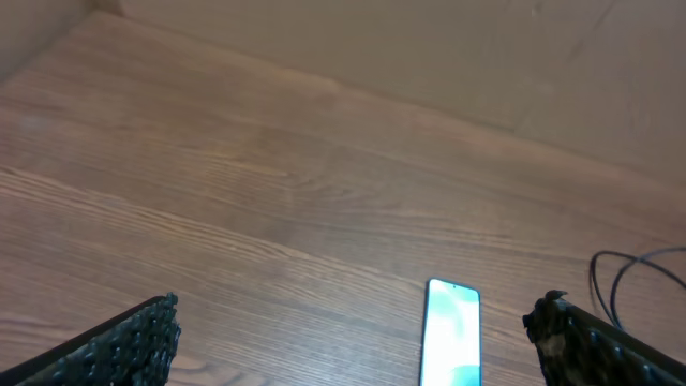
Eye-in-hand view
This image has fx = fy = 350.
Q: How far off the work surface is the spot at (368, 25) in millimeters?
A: Approx. 121 millimeters
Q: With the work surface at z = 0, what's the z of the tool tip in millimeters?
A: Approx. 351 millimeters
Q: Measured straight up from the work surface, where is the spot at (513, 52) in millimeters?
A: Approx. 150 millimeters
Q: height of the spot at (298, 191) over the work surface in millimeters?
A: Approx. 0 millimeters
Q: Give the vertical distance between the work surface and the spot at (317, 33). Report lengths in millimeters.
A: Approx. 80 millimeters
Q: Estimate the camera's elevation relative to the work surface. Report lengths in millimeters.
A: Approx. 447 millimeters
